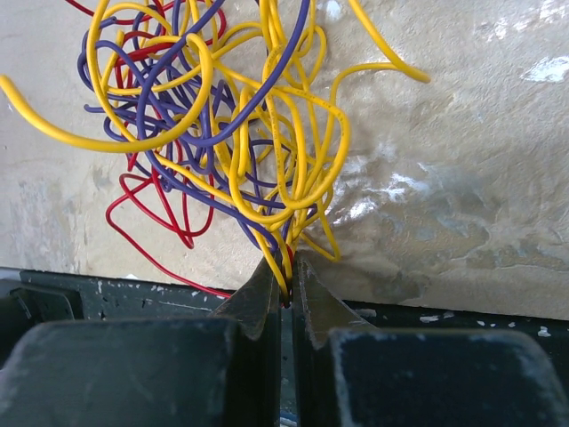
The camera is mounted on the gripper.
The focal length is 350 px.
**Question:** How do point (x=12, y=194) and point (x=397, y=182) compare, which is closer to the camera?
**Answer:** point (x=397, y=182)

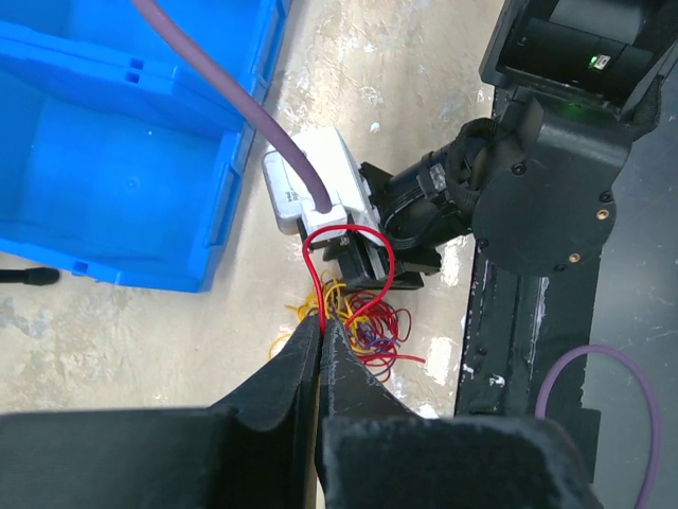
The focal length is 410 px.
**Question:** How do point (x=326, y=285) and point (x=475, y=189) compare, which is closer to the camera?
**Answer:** point (x=475, y=189)

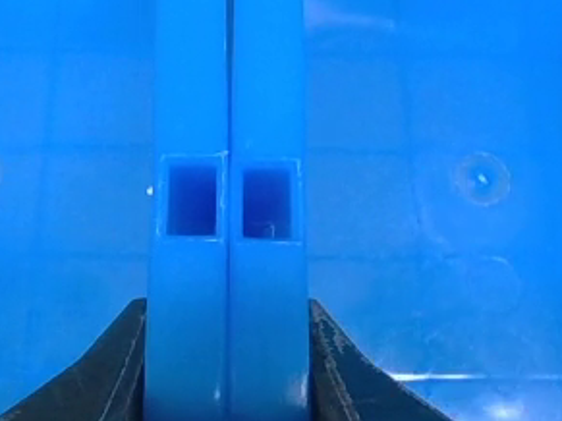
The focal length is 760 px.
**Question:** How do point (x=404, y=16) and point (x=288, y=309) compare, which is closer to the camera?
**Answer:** point (x=288, y=309)

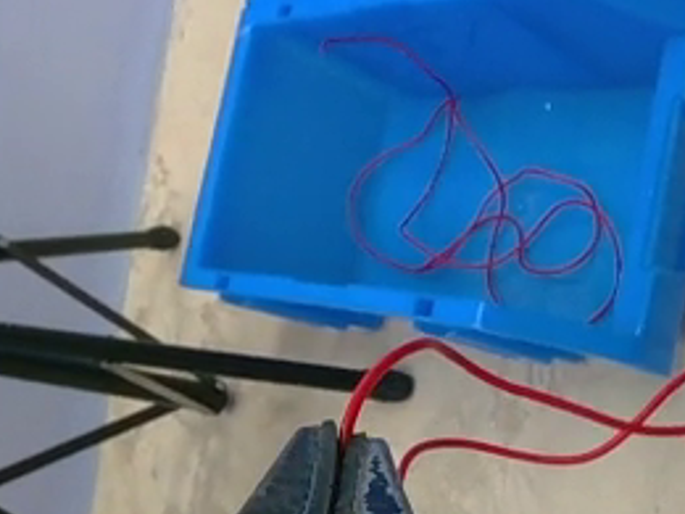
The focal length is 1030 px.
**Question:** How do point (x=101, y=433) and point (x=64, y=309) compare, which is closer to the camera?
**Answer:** point (x=101, y=433)

